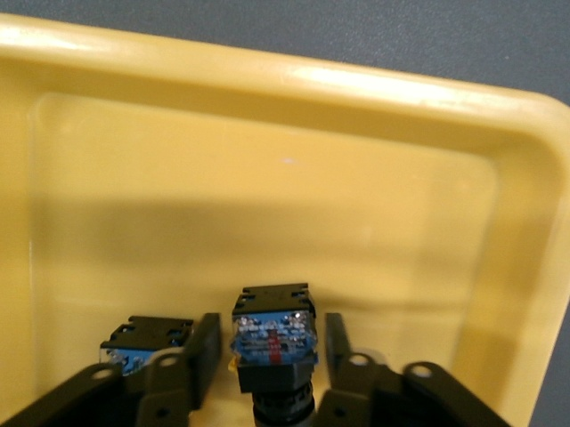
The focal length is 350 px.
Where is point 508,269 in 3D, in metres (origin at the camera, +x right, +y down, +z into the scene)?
(0.101, 0.025, 0.156)

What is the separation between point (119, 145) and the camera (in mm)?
159

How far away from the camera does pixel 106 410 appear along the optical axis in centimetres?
10.2

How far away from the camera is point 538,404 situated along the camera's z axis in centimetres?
18.1

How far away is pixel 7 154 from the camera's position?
14.8cm

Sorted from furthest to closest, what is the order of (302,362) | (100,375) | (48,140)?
(48,140), (302,362), (100,375)

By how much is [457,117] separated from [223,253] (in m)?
0.118

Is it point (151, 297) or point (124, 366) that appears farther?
point (151, 297)

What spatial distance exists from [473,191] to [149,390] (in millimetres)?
154

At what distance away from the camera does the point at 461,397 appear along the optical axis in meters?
0.095

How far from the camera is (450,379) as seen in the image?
10.3 cm

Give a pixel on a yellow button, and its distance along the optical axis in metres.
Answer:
(272, 342), 0.138 metres

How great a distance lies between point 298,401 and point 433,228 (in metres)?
0.099

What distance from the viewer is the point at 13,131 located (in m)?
0.148

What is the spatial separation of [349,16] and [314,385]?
0.590 ft

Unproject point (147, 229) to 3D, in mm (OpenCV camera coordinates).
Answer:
(-68, 7, 167)

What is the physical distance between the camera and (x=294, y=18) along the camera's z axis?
14.7 centimetres

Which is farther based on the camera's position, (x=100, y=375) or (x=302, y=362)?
(x=302, y=362)
